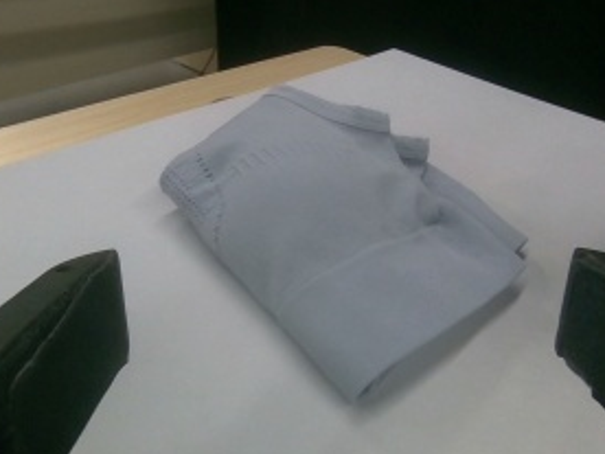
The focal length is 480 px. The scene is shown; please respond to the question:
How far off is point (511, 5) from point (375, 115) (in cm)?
76.5

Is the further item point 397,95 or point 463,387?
point 397,95

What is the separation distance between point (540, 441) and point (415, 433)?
0.178 feet

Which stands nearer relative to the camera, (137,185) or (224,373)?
(224,373)

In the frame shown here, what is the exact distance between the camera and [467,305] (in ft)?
0.763

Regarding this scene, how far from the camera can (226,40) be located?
1346 mm

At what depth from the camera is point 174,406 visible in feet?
0.645

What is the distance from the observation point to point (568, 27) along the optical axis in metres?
0.826

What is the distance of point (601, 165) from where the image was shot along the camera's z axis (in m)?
0.409

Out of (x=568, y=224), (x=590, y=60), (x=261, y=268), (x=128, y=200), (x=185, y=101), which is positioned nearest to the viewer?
(x=261, y=268)

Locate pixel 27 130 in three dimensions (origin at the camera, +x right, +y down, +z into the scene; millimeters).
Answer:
(-237, -83, 403)

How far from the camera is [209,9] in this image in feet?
5.493

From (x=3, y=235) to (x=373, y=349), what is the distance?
217mm

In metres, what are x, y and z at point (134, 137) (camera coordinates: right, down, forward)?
(-0.131, -0.070, 0.368)

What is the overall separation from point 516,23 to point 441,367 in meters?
0.876

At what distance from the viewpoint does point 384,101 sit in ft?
1.537

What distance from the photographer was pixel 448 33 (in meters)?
1.037

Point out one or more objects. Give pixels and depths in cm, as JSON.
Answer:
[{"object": "garment", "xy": [343, 244], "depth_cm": 23.5}]
